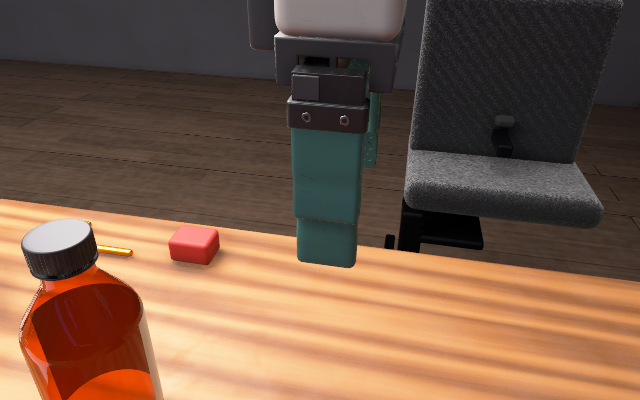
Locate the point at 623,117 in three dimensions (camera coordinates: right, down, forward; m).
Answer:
(2.110, -0.574, 3.269)

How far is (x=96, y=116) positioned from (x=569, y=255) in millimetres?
2845

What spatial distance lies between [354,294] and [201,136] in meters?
2.47

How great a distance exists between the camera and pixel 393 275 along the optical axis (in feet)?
1.80

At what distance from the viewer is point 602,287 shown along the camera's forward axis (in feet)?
1.77

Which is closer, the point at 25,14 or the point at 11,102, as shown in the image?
the point at 11,102

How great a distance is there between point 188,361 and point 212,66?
12.626 ft

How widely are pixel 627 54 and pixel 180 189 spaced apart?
3.19 metres

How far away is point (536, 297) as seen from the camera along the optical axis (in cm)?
52.2

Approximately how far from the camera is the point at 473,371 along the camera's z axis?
0.43 metres

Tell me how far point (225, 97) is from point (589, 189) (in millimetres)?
2779

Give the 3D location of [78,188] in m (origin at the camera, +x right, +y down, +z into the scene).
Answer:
(-1.149, -0.055, 2.237)

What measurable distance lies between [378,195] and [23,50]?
3829 mm

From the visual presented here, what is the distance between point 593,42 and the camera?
1.14 metres

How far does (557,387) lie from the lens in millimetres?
418

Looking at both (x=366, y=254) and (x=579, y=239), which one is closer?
(x=366, y=254)

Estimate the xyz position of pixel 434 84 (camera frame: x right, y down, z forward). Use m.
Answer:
(0.308, -0.311, 1.266)

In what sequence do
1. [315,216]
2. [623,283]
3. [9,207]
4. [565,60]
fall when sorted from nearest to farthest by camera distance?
[315,216] < [623,283] < [9,207] < [565,60]

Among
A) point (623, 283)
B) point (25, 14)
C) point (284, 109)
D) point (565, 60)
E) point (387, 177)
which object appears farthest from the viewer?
point (25, 14)

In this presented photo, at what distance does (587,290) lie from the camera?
1.751 feet

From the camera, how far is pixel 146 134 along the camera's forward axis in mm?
2833

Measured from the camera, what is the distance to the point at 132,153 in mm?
2593

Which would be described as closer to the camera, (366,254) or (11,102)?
(366,254)
